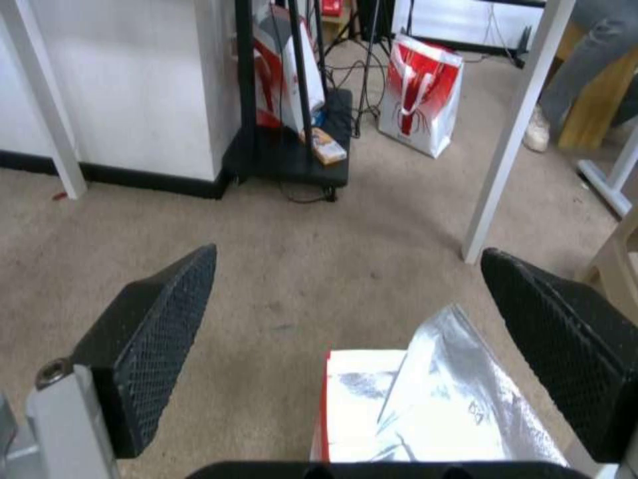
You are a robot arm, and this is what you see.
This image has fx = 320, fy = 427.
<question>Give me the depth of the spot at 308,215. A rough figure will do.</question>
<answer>about 107 cm</answer>
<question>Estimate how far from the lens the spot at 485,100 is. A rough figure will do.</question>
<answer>about 201 cm</answer>
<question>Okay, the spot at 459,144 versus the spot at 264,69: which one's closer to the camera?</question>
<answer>the spot at 264,69</answer>
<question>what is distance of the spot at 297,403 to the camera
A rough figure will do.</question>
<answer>about 65 cm</answer>
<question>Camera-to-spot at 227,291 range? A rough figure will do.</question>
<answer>about 83 cm</answer>
